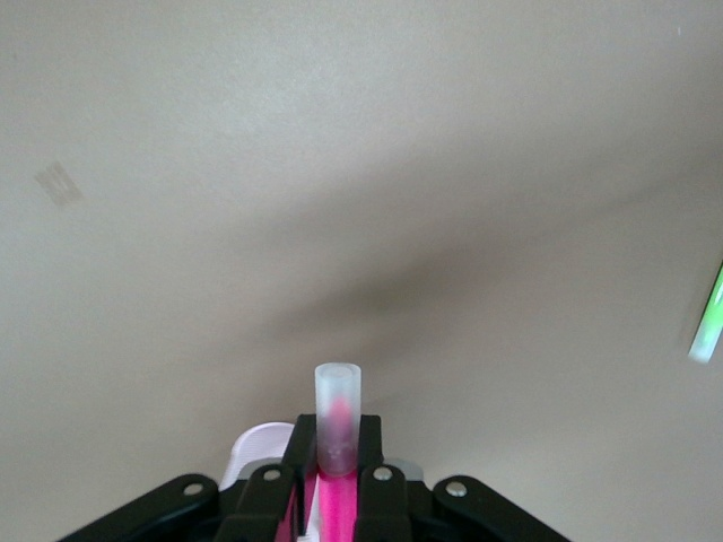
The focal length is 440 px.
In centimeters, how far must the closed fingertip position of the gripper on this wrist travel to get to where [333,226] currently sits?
20.1

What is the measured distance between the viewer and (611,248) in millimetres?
351

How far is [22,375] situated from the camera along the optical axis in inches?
14.33

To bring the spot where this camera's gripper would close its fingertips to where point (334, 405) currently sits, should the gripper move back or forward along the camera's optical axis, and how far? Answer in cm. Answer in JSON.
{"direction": "back", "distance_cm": 2.5}

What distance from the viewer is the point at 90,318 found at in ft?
1.156

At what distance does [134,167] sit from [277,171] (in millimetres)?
104

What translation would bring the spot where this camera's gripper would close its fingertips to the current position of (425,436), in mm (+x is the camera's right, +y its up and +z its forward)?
(65, -84, 233)

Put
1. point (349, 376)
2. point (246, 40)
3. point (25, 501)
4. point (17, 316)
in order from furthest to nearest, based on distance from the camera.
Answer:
point (25, 501) > point (17, 316) > point (246, 40) > point (349, 376)

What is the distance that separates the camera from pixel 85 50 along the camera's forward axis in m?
0.296

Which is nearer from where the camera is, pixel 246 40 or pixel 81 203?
pixel 246 40

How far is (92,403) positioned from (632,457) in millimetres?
495

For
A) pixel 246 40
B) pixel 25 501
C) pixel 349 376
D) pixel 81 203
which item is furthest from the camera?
pixel 25 501

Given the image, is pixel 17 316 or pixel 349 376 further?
pixel 17 316

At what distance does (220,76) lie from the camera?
11.97 inches

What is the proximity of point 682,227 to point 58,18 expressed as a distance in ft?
1.580

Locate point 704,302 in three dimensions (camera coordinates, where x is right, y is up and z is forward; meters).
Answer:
(0.287, -0.022, 0.367)

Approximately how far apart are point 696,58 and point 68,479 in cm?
61.8

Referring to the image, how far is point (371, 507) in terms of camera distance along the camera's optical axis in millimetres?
101

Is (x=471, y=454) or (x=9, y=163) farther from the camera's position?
(x=471, y=454)

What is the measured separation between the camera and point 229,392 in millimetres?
376

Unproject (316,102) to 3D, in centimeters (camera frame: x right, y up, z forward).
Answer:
(-3.4, 12.4, 31.2)

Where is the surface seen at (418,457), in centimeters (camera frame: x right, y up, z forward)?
(5.0, -16.8, 40.4)

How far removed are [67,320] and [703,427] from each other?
56.9cm

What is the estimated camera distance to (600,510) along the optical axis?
430mm

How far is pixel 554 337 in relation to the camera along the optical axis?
1.221 ft

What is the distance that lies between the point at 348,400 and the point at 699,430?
1.406 feet

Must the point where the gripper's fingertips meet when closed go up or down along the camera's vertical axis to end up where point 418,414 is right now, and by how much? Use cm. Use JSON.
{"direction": "down", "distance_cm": 6.2}
